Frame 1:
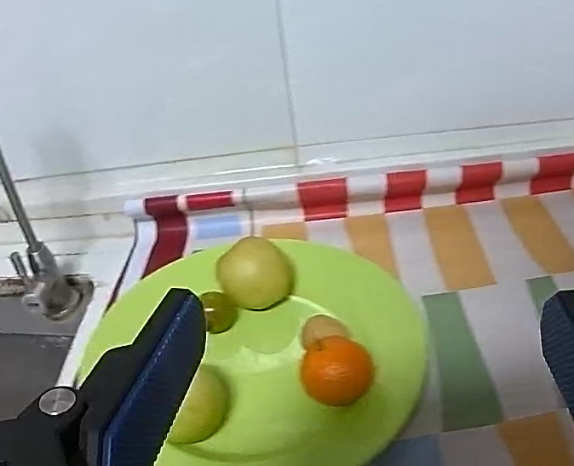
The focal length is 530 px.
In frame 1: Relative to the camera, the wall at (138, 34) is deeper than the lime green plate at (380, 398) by 10.9 centimeters.
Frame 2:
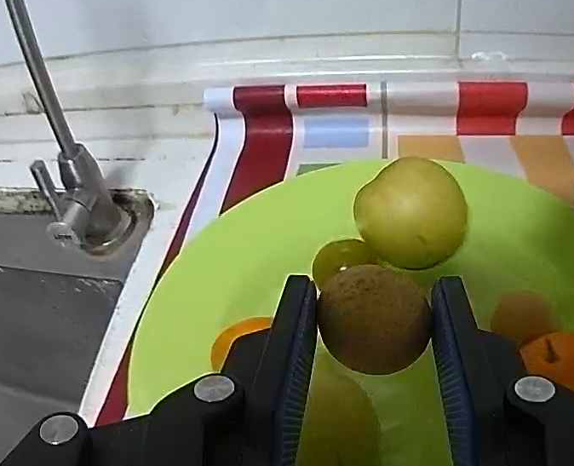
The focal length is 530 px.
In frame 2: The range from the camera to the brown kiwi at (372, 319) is 11.1 centimeters.
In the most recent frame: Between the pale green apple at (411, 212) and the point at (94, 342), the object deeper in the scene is the point at (94, 342).
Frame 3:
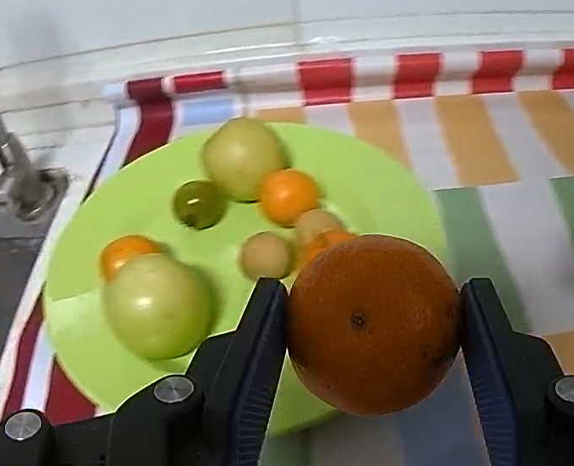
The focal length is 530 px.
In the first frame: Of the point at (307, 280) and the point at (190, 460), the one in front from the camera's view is the point at (190, 460).
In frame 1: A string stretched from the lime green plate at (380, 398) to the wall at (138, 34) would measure 32.2 centimeters.
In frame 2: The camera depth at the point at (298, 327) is 10.1 centimeters.
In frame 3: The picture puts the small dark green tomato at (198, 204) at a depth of 30.0 centimeters.
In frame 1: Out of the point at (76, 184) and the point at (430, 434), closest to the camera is the point at (430, 434).
